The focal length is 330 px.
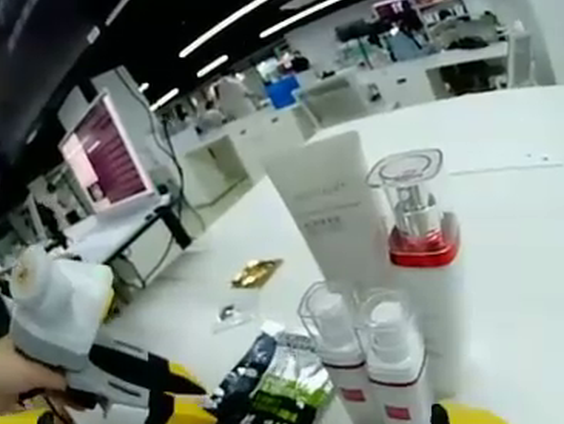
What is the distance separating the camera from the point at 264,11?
499.5 cm

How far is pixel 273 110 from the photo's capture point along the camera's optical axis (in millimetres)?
3077

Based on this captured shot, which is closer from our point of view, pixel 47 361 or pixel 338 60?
pixel 47 361

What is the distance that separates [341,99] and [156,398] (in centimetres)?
209.4

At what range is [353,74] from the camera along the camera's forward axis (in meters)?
1.95

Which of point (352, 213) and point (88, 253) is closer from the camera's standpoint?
point (352, 213)

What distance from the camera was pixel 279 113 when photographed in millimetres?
2724

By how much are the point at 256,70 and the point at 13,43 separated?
17.486 feet

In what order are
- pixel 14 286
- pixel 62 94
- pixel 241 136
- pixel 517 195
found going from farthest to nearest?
pixel 241 136 → pixel 62 94 → pixel 517 195 → pixel 14 286

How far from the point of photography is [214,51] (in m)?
5.07

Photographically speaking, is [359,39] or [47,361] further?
[359,39]

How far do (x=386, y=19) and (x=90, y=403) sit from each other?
5620mm

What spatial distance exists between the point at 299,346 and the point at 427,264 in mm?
192

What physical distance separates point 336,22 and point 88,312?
19.588 feet

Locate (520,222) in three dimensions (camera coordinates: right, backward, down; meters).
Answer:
(0.286, -0.316, -0.002)

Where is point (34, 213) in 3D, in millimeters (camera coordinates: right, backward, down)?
(-1168, -1242, -45)

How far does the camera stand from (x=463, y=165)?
50.1cm

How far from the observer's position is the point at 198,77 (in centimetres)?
507.6

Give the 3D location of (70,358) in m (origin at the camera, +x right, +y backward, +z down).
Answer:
(-0.145, -0.173, 0.096)

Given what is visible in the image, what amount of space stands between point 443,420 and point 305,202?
13.7cm

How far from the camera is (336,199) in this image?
0.596ft

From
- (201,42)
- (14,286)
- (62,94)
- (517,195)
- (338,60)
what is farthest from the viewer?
(338,60)

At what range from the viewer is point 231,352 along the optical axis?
33.8cm
